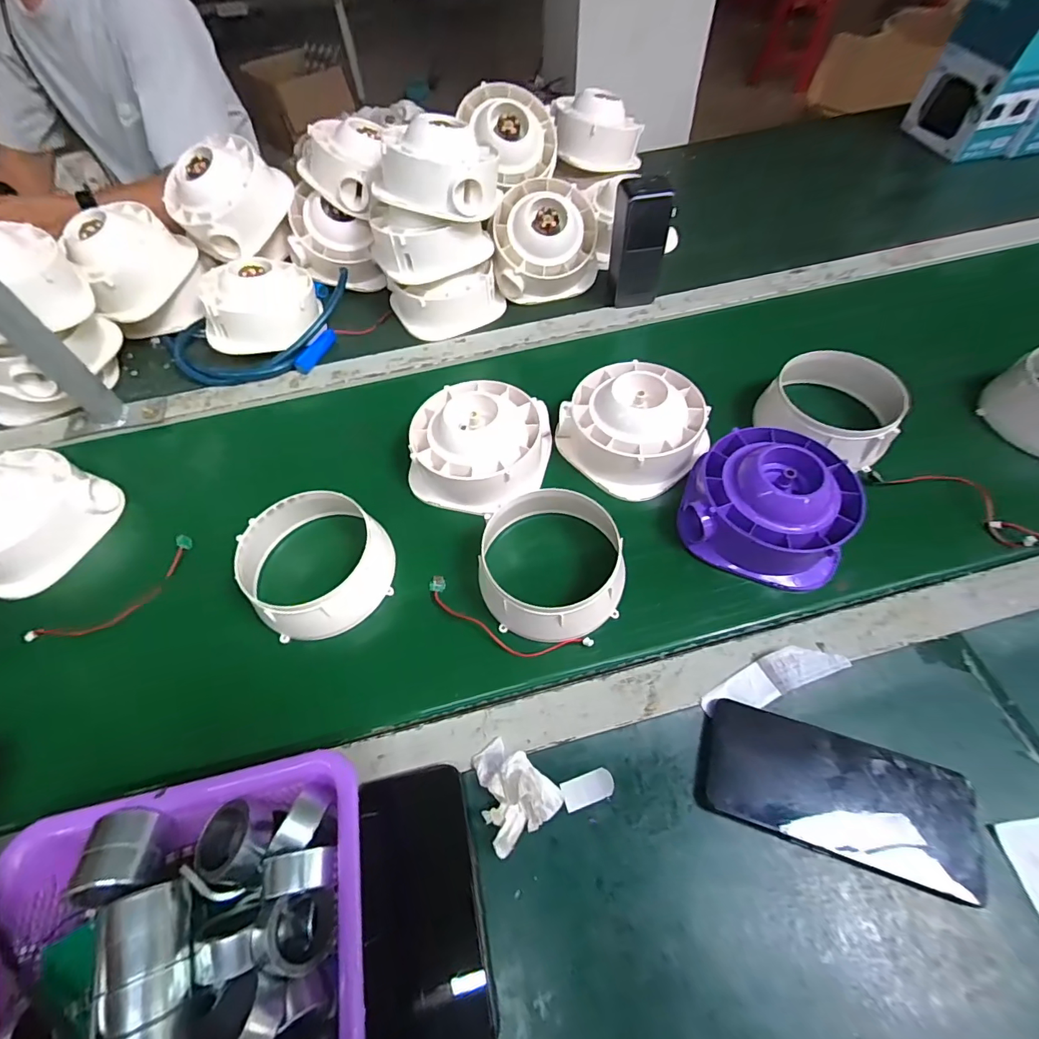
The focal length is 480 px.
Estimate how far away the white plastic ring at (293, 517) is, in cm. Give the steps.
Edges: (233, 567), (396, 567)
True size ≈ 14.5 cm
Apparent size = 396 − 233 = 163 px
Distance from the camera = focal length × true size / apparent size = 480 × 14.5 / 163 = 42.7 cm
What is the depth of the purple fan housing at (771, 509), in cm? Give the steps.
Edges: (690, 471), (860, 528)
True size ≈ 16.4 cm
Apparent size = √((860 − 690)² + (528 − 471)²) = 179 px
Distance from the camera = focal length × true size / apparent size = 480 × 16.4 / 179 = 44.0 cm
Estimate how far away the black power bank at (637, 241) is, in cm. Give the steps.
Edges: (647, 175), (634, 306)
True size ≈ 16.2 cm
Apparent size = √((647 − 634)² + (306 − 175)²) = 132 px
Distance from the camera = focal length × true size / apparent size = 480 × 16.2 / 132 = 58.9 cm
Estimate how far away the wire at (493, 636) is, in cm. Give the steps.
Edges: (431, 579), (584, 642)
True size ≈ 14.2 cm
Apparent size = √((584 − 431)² + (642 − 579)²) = 165 px
Distance from the camera = focal length × true size / apparent size = 480 × 14.2 / 165 = 41.3 cm
